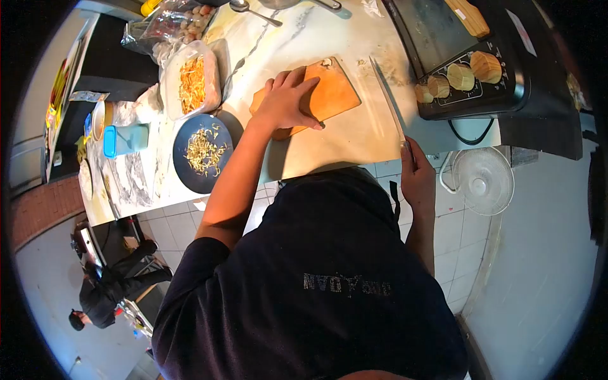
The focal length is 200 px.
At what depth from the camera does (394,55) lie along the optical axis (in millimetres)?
346

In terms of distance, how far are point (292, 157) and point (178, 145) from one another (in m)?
0.313

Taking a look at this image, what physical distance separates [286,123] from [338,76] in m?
0.173

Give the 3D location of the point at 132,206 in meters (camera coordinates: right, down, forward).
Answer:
(-0.719, 0.045, 0.563)

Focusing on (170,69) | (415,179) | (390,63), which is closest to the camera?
(415,179)

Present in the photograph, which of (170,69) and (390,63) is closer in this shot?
(390,63)

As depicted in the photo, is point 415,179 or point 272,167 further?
point 272,167

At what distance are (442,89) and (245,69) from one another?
0.439m

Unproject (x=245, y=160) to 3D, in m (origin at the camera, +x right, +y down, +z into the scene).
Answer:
(-0.104, -0.060, 0.315)

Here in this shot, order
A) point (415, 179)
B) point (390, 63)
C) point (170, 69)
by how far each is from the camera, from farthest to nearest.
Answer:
point (170, 69)
point (390, 63)
point (415, 179)

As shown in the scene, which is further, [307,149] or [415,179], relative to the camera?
[307,149]

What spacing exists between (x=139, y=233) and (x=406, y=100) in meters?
2.804

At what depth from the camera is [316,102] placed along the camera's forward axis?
1.280ft

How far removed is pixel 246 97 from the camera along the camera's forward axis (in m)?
0.415

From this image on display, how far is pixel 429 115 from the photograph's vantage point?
33.7 centimetres

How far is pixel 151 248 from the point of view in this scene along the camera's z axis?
1822 millimetres

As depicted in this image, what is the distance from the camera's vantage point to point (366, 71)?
1.209ft

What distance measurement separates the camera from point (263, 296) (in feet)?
0.859

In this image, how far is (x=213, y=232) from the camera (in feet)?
1.007

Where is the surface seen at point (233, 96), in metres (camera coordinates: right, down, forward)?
(-0.183, -0.250, 0.418)

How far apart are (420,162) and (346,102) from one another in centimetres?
20.2

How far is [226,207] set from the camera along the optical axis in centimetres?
31.2

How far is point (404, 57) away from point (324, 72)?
0.694 ft
